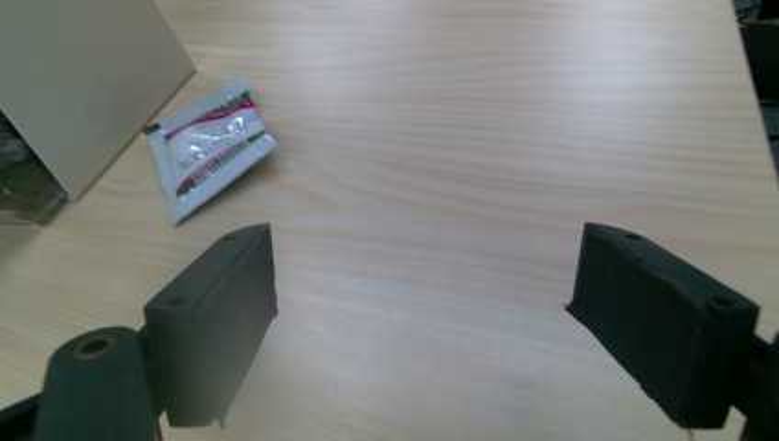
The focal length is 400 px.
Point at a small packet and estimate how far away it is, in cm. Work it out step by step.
Location: (214, 144)
Edges: (159, 177), (262, 122)
Apparent size = √((262 - 159)² + (177 - 122)²) = 117 px
Real size ≈ 6.8 cm
Distance = focal length × real size / apparent size = 400 × 6.8 / 117 = 23.2 cm
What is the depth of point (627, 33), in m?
0.239
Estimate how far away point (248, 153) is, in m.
0.213
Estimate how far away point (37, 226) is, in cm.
22.6
